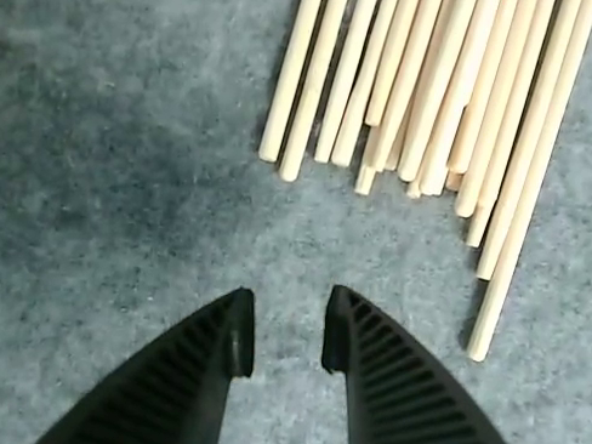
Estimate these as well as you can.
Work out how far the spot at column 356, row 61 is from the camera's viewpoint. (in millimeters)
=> roughly 160 millimeters
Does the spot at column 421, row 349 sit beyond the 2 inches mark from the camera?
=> yes
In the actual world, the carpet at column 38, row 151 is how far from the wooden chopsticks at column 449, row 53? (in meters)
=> roughly 0.121 meters
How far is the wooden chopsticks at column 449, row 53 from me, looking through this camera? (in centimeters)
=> roughly 16.1 centimeters
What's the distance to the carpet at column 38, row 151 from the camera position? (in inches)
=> roughly 5.9 inches
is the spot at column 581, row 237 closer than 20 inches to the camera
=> yes
